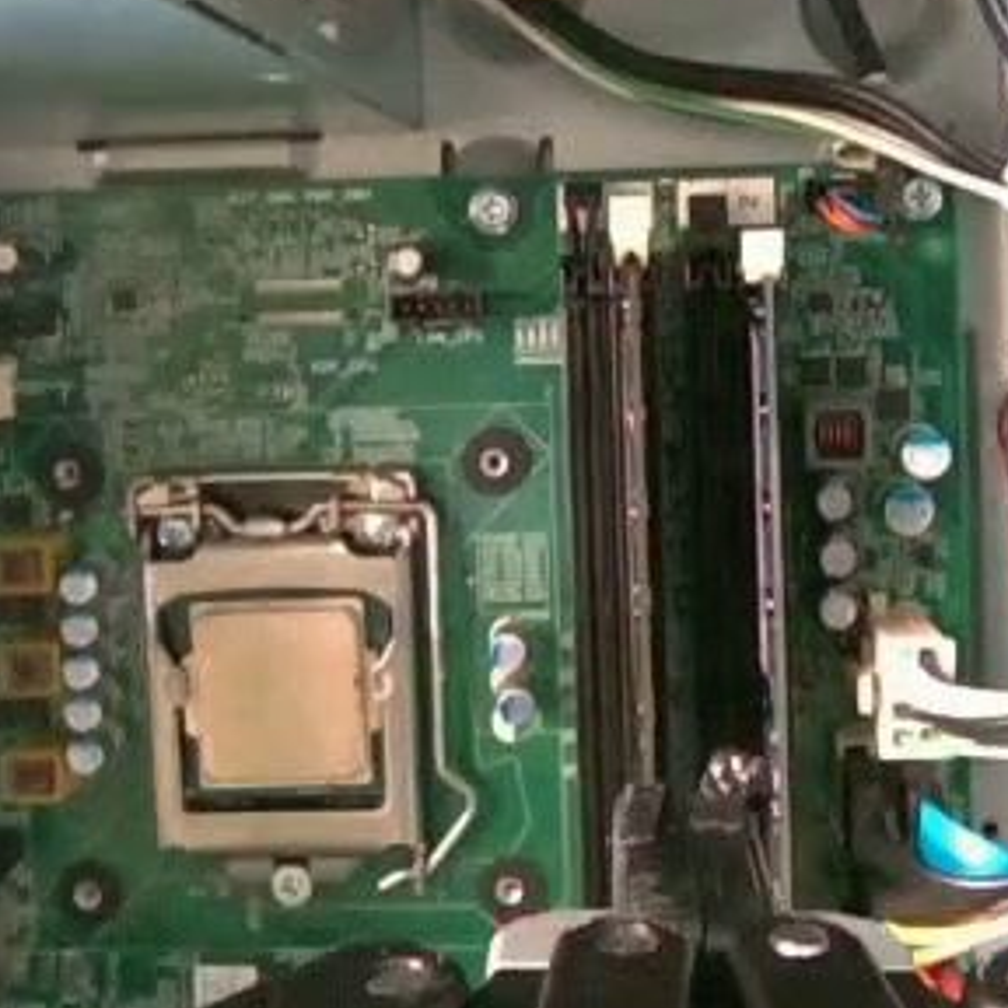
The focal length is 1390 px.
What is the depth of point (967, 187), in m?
0.225
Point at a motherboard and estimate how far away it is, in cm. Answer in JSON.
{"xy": [190, 586], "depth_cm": 23.8}
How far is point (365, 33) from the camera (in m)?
0.204
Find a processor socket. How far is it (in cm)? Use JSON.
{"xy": [281, 575], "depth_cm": 23.7}
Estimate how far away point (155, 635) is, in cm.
23.7
